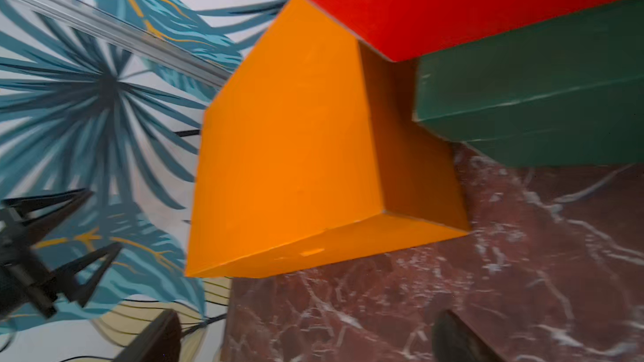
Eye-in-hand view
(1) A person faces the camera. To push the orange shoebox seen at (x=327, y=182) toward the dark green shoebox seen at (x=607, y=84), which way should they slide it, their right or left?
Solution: left
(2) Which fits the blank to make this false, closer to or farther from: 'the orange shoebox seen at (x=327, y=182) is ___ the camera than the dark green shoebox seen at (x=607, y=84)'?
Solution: closer to
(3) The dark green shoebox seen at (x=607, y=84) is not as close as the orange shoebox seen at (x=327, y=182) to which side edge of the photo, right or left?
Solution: left
